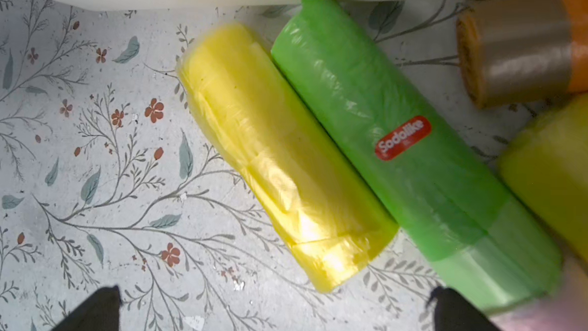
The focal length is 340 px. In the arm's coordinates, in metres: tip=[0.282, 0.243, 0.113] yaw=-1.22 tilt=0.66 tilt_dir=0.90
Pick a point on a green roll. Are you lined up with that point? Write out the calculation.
Green roll: pixel (476, 233)
Where the gripper would land, going straight down: (330, 251)
Offset right in the picture ≈ 0.057 m
Offset up in the picture ≈ 0.011 m
Picture right, in the arm's axes = (cos(yaw), sin(yaw)) = (cos(-1.22), sin(-1.22)) = (0.344, -0.939)
Picture up, in the arm's axes = (-sin(yaw), cos(yaw)) = (0.939, 0.344)
Move = offset right × picture right + offset up × picture up = 0.057 × (0.344, -0.939) + 0.011 × (0.939, 0.344) = (0.030, -0.050) m
Goal = tip + move = (0.282, 0.243) + (0.030, -0.050) = (0.312, 0.193) m
Distance to move = √(0.030² + (-0.050)²) = 0.058 m
Lined up (within 0.02 m)? 0.058 ≥ 0.02, so no
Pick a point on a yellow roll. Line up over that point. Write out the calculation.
Yellow roll: pixel (336, 227)
Where the gripper would land, going straight down: (330, 251)
Offset right in the picture ≈ 0.002 m
Offset up in the picture ≈ 0.010 m
Picture right, in the arm's axes = (cos(yaw), sin(yaw)) = (cos(-1.22), sin(-1.22)) = (0.344, -0.939)
Picture up, in the arm's axes = (-sin(yaw), cos(yaw)) = (0.939, 0.344)
Move = offset right × picture right + offset up × picture up = 0.002 × (0.344, -0.939) + 0.010 × (0.939, 0.344) = (0.010, 0.002) m
Goal = tip + move = (0.282, 0.243) + (0.010, 0.002) = (0.292, 0.245) m
Distance to move = √(0.010² + 0.002²) = 0.010 m
Lined up before moving (within 0.02 m)? 0.010 < 0.02, so yes
